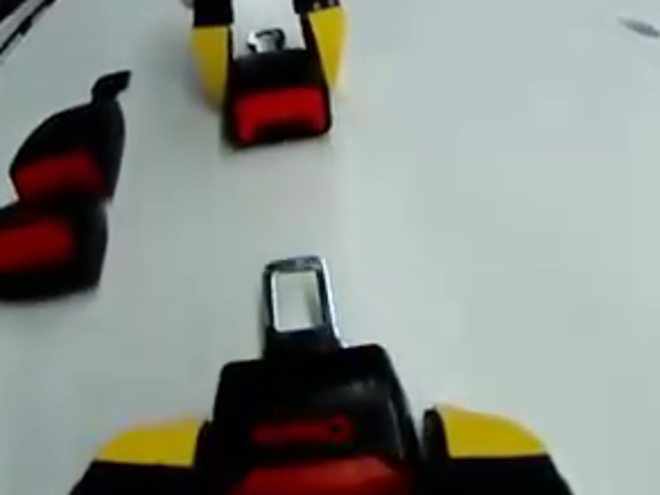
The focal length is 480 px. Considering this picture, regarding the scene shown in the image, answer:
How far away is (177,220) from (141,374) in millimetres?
74

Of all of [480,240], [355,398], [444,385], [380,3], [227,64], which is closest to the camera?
[355,398]

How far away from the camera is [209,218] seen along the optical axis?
0.650ft

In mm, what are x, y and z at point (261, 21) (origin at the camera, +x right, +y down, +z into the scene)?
(-57, -189, 365)

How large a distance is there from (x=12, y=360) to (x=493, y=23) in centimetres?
38.7

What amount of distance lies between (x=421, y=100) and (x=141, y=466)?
0.232 m

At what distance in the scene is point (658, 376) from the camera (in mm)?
131

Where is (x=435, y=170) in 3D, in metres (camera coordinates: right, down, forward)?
(0.048, -0.034, 0.211)

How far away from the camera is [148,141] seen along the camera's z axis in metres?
0.244

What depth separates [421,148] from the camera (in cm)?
22.3

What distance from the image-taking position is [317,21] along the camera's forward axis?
23.9cm

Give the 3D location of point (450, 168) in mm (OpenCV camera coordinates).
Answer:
(56, -35, 211)

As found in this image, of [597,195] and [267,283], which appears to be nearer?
[267,283]

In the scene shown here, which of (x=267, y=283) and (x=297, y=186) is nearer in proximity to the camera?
(x=267, y=283)

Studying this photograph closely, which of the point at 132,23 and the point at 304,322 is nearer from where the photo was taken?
the point at 304,322

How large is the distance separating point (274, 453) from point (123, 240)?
12.7 cm

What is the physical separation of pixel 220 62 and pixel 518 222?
0.172 meters

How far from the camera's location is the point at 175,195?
8.26 inches

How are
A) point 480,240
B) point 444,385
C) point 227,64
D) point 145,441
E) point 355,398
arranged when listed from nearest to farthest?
point 145,441 → point 355,398 → point 444,385 → point 480,240 → point 227,64

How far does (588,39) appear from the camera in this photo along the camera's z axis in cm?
31.9

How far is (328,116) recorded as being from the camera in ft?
0.737

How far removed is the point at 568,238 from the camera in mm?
177

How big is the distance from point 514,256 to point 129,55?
33.0cm
